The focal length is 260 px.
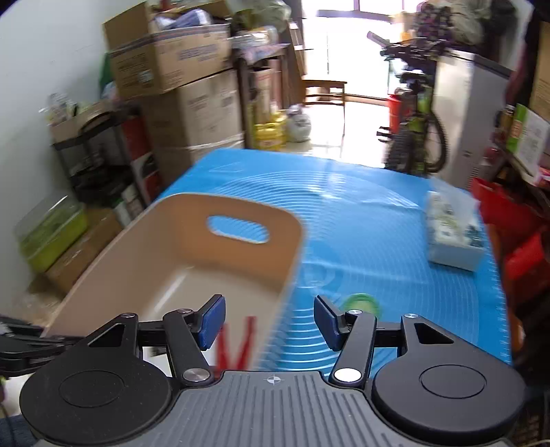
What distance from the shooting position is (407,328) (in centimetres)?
7.7

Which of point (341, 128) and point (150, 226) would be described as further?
point (341, 128)

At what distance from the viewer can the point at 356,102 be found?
8.492 feet

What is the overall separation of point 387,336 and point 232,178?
20.37 inches

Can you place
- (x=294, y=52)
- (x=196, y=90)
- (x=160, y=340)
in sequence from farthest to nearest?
(x=294, y=52)
(x=196, y=90)
(x=160, y=340)

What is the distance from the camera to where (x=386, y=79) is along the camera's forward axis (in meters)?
2.35

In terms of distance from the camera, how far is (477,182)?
2.618 ft

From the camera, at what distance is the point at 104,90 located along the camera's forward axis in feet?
2.97

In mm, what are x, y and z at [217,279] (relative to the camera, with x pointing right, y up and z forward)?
(-80, -53, 352)

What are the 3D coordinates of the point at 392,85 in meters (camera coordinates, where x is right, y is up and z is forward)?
(1.361, 1.820, 2.353)

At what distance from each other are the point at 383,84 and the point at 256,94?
2022 mm

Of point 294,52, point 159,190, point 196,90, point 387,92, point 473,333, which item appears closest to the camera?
point 473,333

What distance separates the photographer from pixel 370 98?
8.343ft

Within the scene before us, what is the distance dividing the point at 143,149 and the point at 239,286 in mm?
991

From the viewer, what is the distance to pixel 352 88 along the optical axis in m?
2.59

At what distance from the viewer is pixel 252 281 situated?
0.34 meters

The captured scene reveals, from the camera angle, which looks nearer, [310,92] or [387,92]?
[310,92]

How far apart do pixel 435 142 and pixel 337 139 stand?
77.3 centimetres

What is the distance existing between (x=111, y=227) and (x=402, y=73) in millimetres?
1222

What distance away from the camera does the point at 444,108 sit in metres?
1.22

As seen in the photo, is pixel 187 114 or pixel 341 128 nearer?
pixel 187 114

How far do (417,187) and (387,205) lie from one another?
117 mm

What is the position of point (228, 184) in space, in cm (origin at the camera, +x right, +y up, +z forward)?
(-9.8, 12.2, 53.5)
